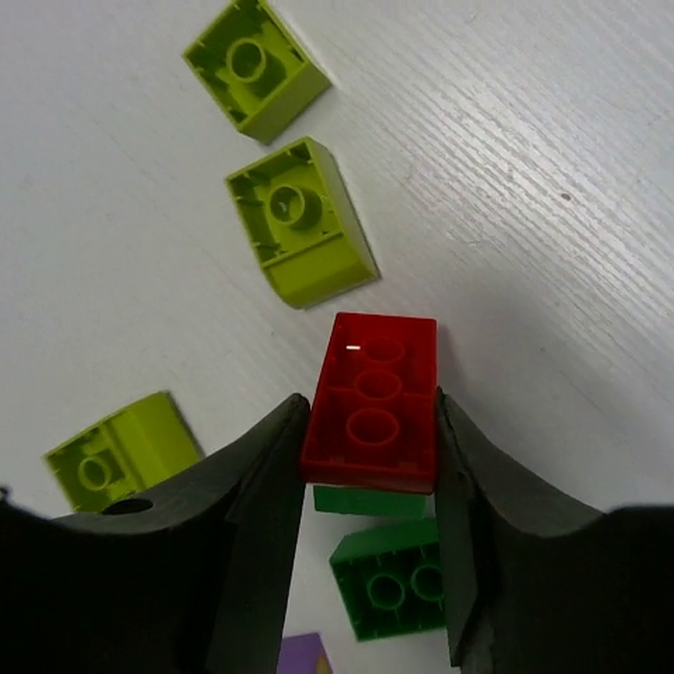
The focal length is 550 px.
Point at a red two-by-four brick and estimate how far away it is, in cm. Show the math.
Pixel: (371, 431)
Endpoints: (314, 396), (434, 406)
Size in the image = √((434 - 314)² + (406 - 396)²) = 120 px
Actual size ≈ 3.0 cm
Depth = focal length · actual size / size in the image = 550 · 3.0 / 120 = 13.8 cm
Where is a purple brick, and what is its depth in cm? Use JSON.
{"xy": [302, 653], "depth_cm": 21.3}
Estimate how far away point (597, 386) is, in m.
0.182
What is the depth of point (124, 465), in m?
0.201
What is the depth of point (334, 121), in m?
0.189
